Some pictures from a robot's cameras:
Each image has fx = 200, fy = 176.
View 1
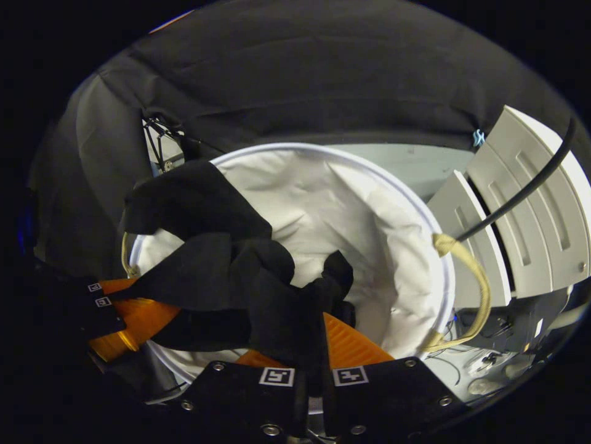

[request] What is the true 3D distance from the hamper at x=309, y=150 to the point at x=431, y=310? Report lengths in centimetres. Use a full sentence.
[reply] The segment joining the hamper at x=309, y=150 and the point at x=431, y=310 has a length of 28 centimeters.
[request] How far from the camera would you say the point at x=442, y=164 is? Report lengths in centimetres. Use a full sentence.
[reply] From the viewpoint of this photo, the point at x=442, y=164 is 79 centimeters away.
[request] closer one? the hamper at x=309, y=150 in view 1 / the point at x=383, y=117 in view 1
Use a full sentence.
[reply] Weighing the hamper at x=309, y=150 in view 1 against the point at x=383, y=117 in view 1 for camera distance, the nearer is the hamper at x=309, y=150 in view 1.
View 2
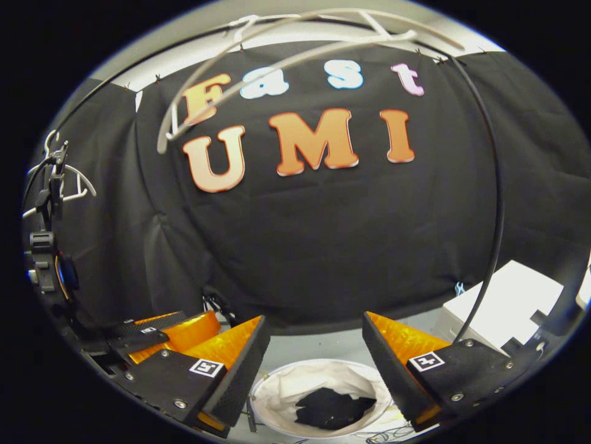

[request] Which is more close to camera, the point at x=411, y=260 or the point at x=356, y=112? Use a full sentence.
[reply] Of the two, the point at x=411, y=260 and the point at x=356, y=112, the one nearest the camera is the point at x=356, y=112.
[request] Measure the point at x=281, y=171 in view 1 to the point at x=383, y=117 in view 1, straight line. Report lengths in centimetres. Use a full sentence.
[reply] The point at x=383, y=117 in view 1 lies at a distance from the point at x=281, y=171 in view 1 of about 78 centimeters.
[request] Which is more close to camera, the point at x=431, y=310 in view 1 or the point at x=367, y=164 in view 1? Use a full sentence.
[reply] Out of the point at x=431, y=310 in view 1 and the point at x=367, y=164 in view 1, closest to the camera is the point at x=431, y=310 in view 1.
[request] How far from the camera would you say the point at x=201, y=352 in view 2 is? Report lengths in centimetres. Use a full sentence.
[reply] The range from the camera to the point at x=201, y=352 in view 2 is 8 centimeters.
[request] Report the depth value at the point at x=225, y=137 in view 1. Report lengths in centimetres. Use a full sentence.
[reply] The distance from the camera to the point at x=225, y=137 in view 1 is 78 centimeters.
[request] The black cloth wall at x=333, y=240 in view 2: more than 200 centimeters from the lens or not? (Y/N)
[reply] N.
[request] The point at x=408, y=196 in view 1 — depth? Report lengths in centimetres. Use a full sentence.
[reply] Measured from the camera, the point at x=408, y=196 in view 1 is 21 centimeters away.
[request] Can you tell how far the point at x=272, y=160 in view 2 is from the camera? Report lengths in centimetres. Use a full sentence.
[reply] The point at x=272, y=160 in view 2 sits 83 centimeters from the camera.
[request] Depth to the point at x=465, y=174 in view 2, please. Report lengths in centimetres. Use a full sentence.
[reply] From the lens, the point at x=465, y=174 in view 2 is about 81 centimeters away.
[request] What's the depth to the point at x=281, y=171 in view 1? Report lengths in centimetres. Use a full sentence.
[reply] The range from the camera to the point at x=281, y=171 in view 1 is 31 centimeters.
